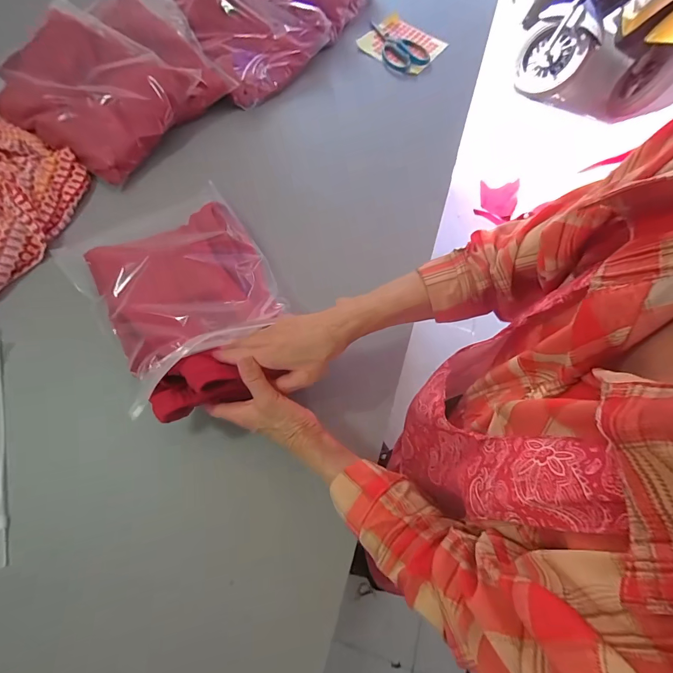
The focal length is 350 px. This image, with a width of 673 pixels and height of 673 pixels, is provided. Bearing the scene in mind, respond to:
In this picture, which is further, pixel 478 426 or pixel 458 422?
pixel 458 422

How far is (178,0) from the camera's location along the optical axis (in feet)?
2.042

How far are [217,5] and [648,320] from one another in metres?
0.854

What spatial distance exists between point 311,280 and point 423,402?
498mm

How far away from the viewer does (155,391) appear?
1.147ft

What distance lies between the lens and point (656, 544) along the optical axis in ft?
0.423

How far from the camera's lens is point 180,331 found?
1.250 feet

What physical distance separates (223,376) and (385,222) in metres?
0.506

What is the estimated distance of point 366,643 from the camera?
3.210 feet

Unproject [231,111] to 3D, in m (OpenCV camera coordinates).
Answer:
(-0.195, -0.416, 0.619)

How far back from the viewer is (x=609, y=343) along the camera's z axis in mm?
193

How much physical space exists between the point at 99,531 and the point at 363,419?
45.4cm

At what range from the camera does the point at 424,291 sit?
1.171ft

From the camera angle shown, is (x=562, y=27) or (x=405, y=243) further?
(x=562, y=27)

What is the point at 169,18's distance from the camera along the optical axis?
2.016ft

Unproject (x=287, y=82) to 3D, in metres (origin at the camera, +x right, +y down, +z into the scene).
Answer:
(-0.097, -0.500, 0.664)

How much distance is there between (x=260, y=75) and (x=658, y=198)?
27.21 inches

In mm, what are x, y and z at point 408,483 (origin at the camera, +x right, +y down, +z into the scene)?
(68, 142, 345)

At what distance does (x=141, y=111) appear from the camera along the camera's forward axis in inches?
20.82

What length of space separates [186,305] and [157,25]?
575mm

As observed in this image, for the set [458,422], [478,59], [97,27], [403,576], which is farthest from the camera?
[478,59]

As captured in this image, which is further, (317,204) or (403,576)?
(317,204)

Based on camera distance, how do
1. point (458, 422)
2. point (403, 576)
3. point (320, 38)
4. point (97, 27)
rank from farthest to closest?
point (320, 38), point (97, 27), point (458, 422), point (403, 576)
